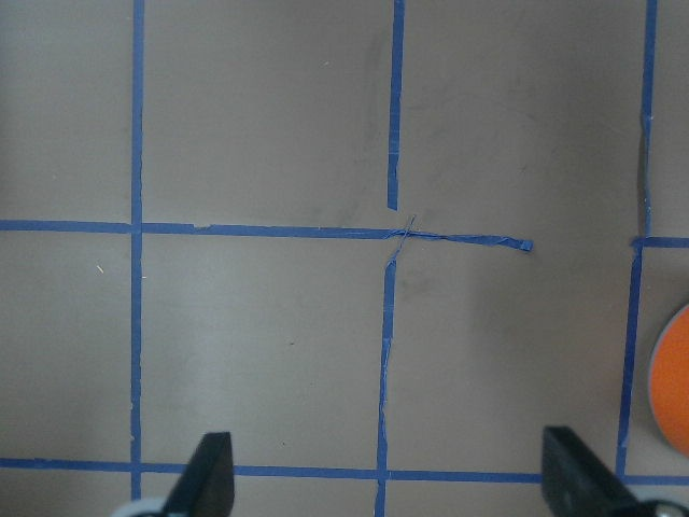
pixel (45, 186) camera depth: 47.7 cm.
range pixel (416, 228) to pixel (668, 411): 29.7 cm.
depth at pixel (136, 268): 48.2 cm.
distance camera to pixel (241, 309): 48.4 cm.
depth to pixel (473, 287): 48.1 cm.
measured depth of pixel (668, 411): 47.4 cm.
depth at pixel (416, 228): 47.7 cm.
pixel (479, 66) depth: 46.4 cm.
